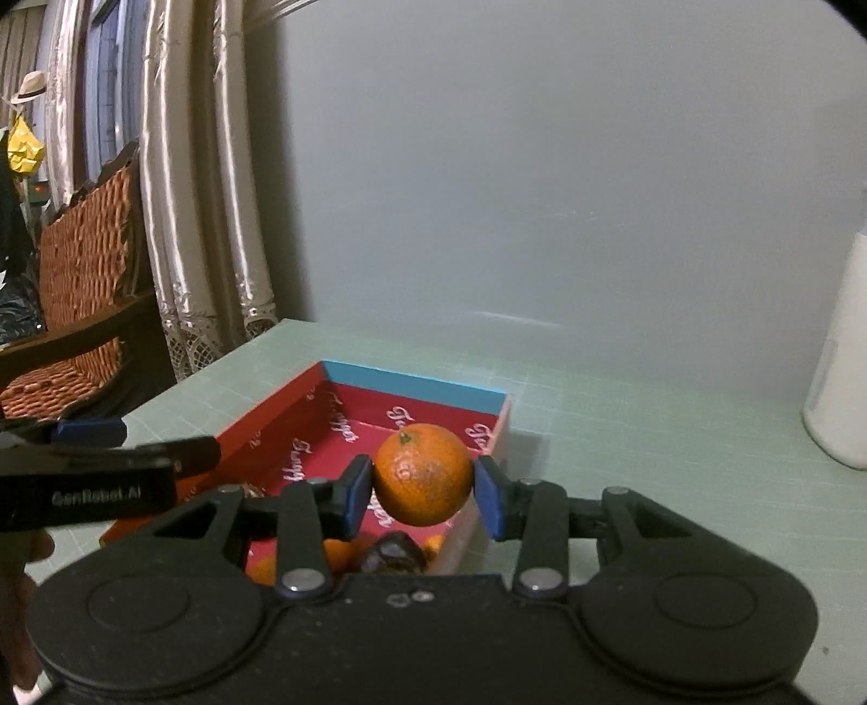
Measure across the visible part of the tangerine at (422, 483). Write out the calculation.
Actual span ≈ 3.6 cm
Opposite edges: (422, 423), (422, 526)
Apparent span = 526 − 423 = 103 px
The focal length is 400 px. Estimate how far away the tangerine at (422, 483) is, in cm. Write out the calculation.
Depth = focal length × actual span / apparent span = 400 × 3.6 / 103 = 14.0 cm
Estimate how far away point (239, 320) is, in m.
0.632
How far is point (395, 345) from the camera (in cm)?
50.6
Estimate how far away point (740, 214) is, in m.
0.300
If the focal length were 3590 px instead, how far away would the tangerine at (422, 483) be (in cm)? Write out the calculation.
Depth = focal length × actual span / apparent span = 3590 × 3.6 / 103 = 125.5 cm
